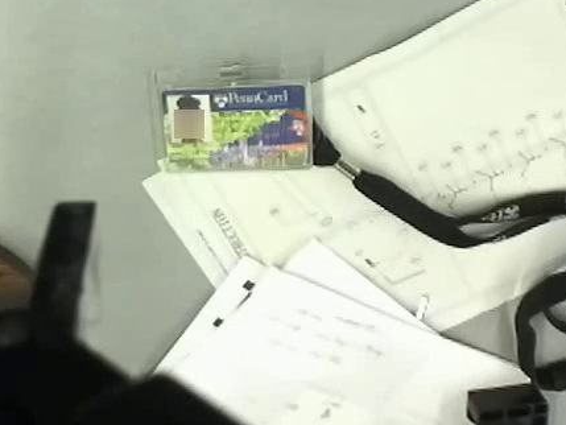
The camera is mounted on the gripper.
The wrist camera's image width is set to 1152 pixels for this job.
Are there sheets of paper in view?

Yes, several sheets of paper are lying on the surface.

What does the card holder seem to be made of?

It seems to be made of clear plastic.

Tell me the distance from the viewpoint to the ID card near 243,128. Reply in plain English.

About 0.576 m from the camera.

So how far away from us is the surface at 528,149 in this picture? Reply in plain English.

About 0.617 m from the camera.

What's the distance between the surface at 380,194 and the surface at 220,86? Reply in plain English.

I get 0.121 m.

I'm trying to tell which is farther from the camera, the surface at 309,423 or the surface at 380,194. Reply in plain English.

The surface at 309,423, it's more distant.

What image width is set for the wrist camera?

The image width is set to 1152 pixels.

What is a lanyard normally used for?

Wearing a badge or keys around the neck.

